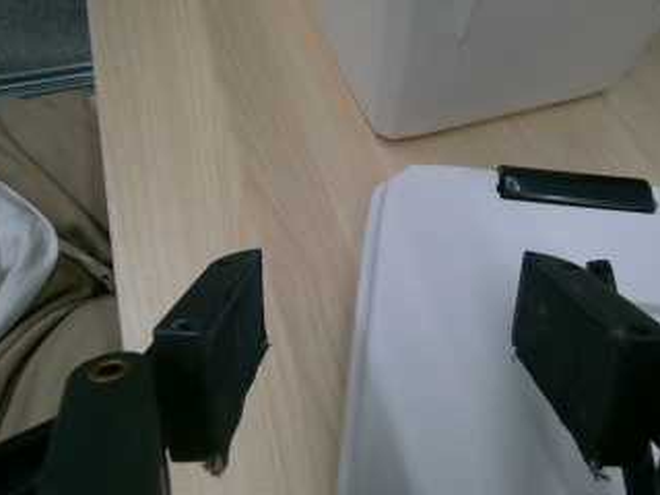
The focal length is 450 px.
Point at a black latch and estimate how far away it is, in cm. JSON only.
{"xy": [574, 188], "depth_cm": 19.7}
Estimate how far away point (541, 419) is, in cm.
15.3
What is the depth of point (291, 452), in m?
0.171
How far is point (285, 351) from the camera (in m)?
0.190
